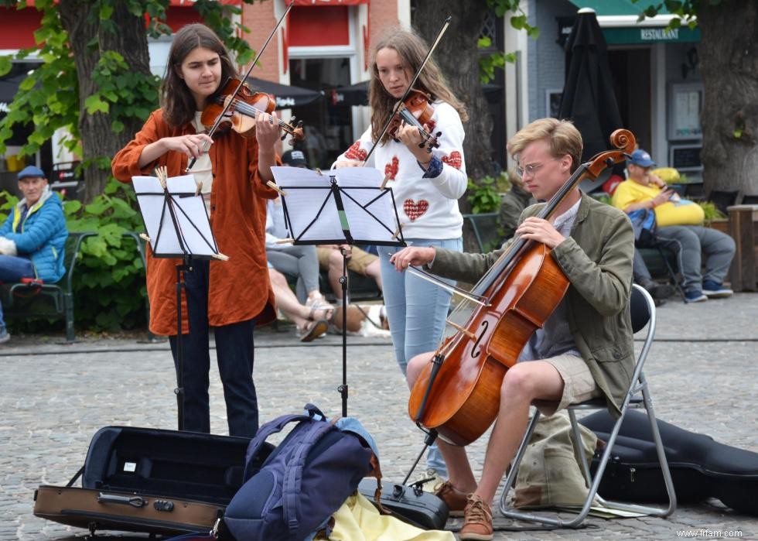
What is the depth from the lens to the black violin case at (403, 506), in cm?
708.2
